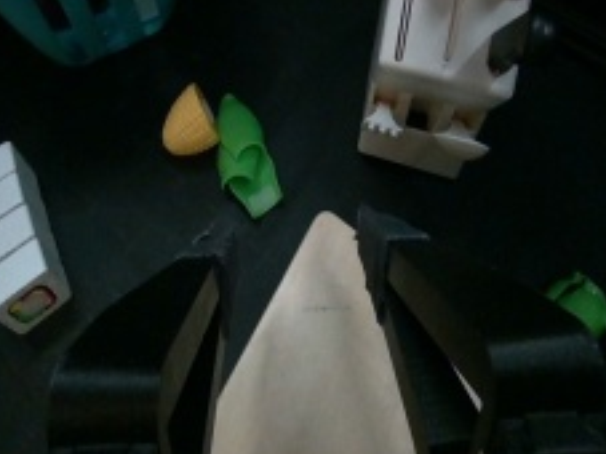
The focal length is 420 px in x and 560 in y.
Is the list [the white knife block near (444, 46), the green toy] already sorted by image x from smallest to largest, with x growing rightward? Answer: no
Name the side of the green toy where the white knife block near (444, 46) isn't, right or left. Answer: left
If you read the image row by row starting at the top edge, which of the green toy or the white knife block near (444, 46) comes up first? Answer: the white knife block
